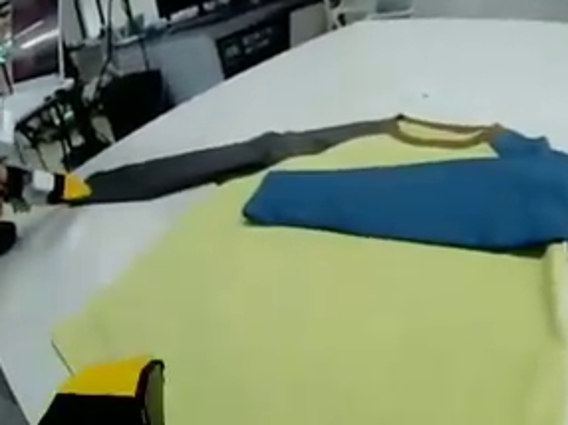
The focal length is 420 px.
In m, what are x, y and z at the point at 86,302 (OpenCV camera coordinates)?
(-0.186, 0.083, 0.351)

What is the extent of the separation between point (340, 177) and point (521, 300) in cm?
21.7

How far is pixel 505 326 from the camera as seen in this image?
8.60 inches

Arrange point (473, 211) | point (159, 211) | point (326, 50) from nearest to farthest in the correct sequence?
point (473, 211) < point (159, 211) < point (326, 50)

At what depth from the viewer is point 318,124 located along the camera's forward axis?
0.544m

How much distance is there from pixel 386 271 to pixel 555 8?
8.511 feet

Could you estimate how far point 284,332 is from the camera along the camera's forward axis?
27.0cm

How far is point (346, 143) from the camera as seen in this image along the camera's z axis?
461mm

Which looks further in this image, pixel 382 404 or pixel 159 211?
pixel 159 211

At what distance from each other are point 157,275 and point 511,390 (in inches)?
11.37

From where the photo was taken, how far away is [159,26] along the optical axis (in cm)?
267.5

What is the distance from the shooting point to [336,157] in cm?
44.0

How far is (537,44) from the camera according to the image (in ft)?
2.202

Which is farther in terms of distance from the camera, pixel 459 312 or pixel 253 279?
pixel 253 279

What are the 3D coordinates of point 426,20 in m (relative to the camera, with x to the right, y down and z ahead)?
(0.367, -0.524, 1.008)

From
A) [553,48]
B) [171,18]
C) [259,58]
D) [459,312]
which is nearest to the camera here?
[459,312]

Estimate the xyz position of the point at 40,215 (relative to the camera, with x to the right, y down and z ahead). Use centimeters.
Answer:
(-36.7, 1.2, 54.9)

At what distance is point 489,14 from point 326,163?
2498 millimetres

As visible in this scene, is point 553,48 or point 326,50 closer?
point 553,48

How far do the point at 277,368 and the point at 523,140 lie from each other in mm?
324

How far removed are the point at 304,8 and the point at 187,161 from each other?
90.24 inches

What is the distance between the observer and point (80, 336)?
0.316 metres

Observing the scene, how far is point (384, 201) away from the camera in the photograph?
350 millimetres
